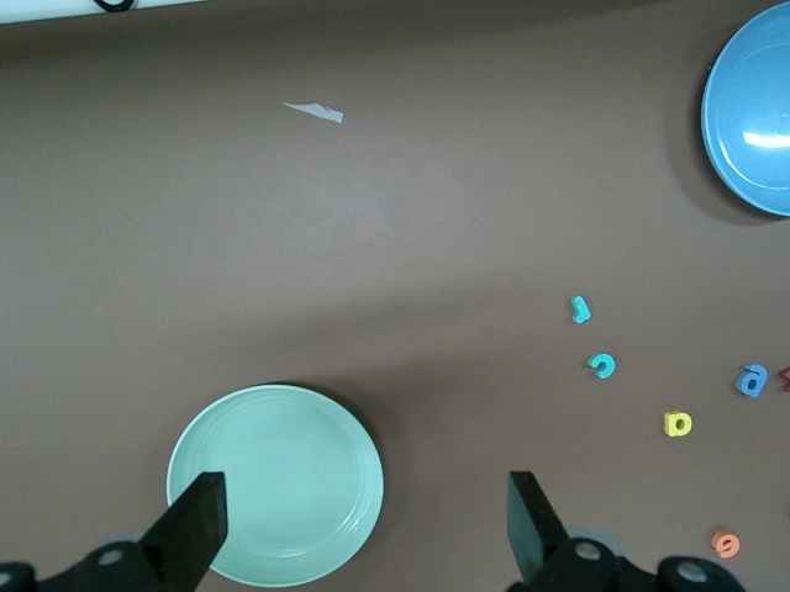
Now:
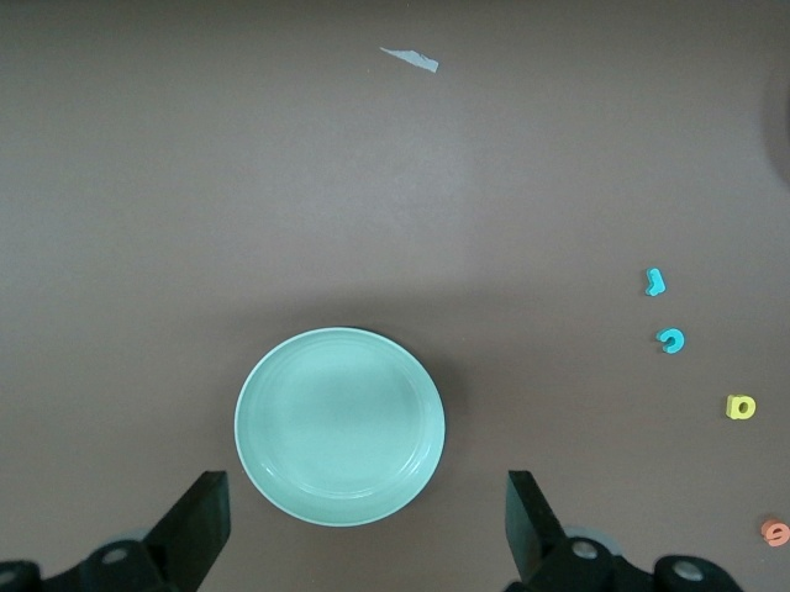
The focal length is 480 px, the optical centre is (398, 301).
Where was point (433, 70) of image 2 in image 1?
[339, 121]
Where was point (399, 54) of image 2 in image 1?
[303, 108]
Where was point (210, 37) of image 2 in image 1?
[111, 106]
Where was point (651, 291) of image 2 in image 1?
[577, 319]
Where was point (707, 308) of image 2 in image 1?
[635, 330]
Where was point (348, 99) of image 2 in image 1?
[257, 156]
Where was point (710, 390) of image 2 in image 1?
[646, 410]
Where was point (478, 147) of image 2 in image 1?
[391, 192]
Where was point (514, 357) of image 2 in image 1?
[448, 396]
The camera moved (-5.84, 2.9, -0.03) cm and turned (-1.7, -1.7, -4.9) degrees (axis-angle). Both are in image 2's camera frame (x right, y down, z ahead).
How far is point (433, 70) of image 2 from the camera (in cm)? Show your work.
In image 1: (339, 121)
Lens distortion: small
With the camera's turn undone = (339, 121) rotated by (1.7, 1.7, 4.9) degrees = (369, 101)
Shift in x = 369 − 433 = -64 px
Pixels from centre = 369 − 398 = -29 px
Depth = (focal length × move right − pixels from centre × move ahead) ÷ shift = (480 × (-5.84) − (-29) × (-0.03)) ÷ (-64) = (-2803.2 − 0.87) ÷ (-64) = -2804.07 ÷ (-64) = 43.8 cm
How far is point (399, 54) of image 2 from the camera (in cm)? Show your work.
In image 1: (303, 108)
Lens distortion: small
With the camera's turn undone = (303, 108) rotated by (1.7, 1.7, 4.9) degrees = (334, 85)
Shift in x = 334 − 399 = -65 px
Pixels from centre = 334 − 398 = -64 px
Depth = (focal length × move right − pixels from centre × move ahead) ÷ shift = (480 × (-5.84) − (-64) × (-0.03)) ÷ (-65) = (-2803.2 − 1.92) ÷ (-65) = -2805.12 ÷ (-65) = 43.2 cm
